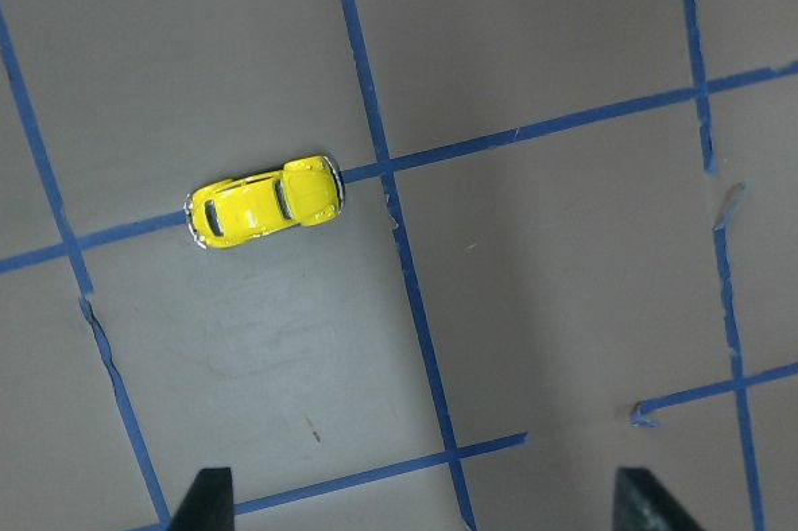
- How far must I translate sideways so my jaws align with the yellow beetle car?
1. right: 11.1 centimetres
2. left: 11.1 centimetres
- 2. left: 11.1 centimetres
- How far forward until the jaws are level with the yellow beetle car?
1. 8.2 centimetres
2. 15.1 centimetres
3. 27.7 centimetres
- 3. 27.7 centimetres
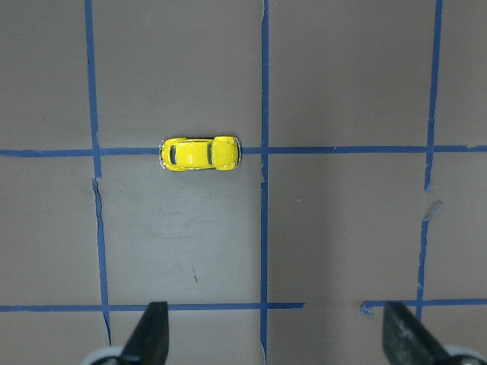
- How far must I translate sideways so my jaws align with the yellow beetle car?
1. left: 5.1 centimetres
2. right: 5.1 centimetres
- 1. left: 5.1 centimetres
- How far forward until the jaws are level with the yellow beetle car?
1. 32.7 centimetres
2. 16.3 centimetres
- 1. 32.7 centimetres
